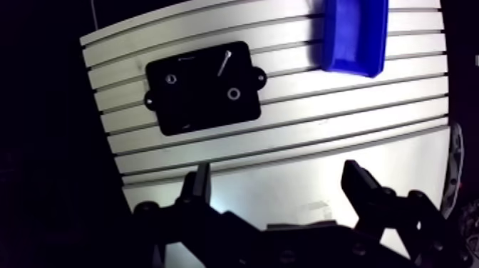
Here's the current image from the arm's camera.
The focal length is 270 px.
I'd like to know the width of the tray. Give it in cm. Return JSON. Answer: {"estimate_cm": 15}
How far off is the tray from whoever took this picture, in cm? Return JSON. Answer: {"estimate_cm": 52}
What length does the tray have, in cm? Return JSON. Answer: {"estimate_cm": 24}
